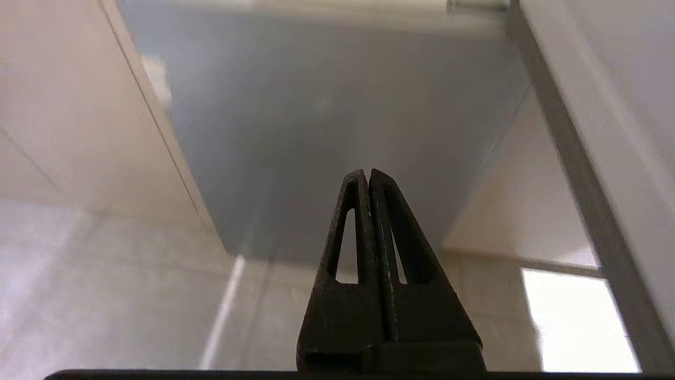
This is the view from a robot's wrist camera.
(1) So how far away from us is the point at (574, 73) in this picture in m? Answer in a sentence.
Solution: The point at (574, 73) has a depth from the camera of 0.281 m.
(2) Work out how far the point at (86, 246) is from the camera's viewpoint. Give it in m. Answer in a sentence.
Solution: The camera is separated from the point at (86, 246) by 1.091 m.
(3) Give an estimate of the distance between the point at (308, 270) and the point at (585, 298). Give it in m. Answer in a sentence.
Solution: The point at (308, 270) and the point at (585, 298) are 0.859 m apart.
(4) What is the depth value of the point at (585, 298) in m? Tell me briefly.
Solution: The scene depth at the point at (585, 298) is 1.059 m.
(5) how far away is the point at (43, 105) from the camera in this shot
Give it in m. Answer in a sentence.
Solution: The distance from the camera to the point at (43, 105) is 0.801 m.
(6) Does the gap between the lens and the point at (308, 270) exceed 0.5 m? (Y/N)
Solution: Y
